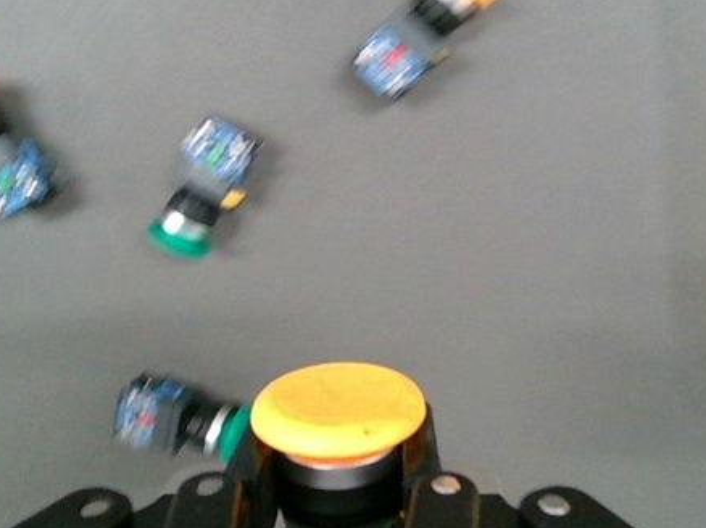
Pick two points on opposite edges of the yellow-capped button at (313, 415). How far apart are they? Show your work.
Actual span ≈ 4.1 cm
Endpoints: (250, 415), (426, 415)
Span in pixels = 426 − 250 = 176 px
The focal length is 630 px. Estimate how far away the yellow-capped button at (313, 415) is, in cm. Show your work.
Distance from the camera = focal length × actual span ÷ span in pixels = 630 × 4.1 ÷ 176 = 14.7 cm
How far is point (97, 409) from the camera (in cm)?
41.2
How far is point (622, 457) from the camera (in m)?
0.40
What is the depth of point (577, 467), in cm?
40.1
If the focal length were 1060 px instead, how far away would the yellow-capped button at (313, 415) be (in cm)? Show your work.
Distance from the camera = focal length × actual span ÷ span in pixels = 1060 × 4.1 ÷ 176 = 24.7 cm
